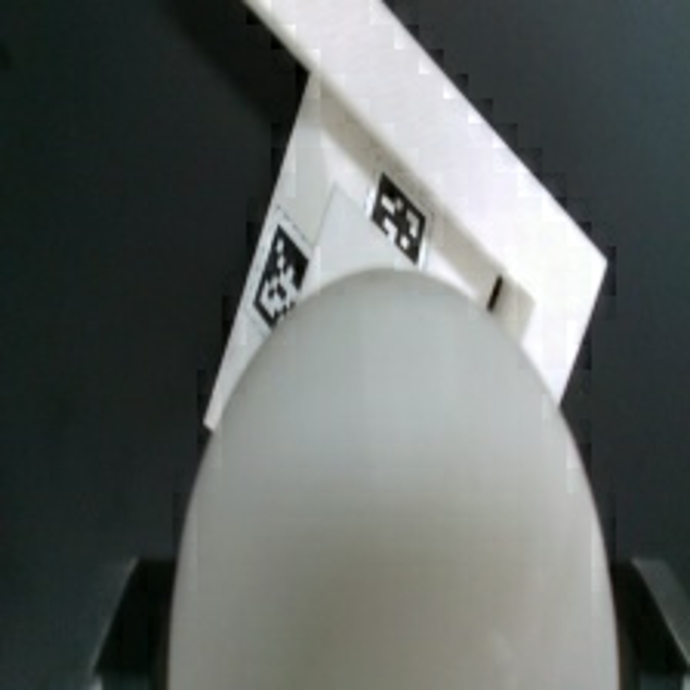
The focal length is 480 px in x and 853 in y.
Taking depth into account, pixel column 143, row 383 and pixel column 358, row 257 are 11cm apart.
Seen from the camera, pixel column 358, row 257 lies at a depth of 13cm.
Going straight from pixel column 540, row 251 to pixel column 497, row 312 covers 2cm.
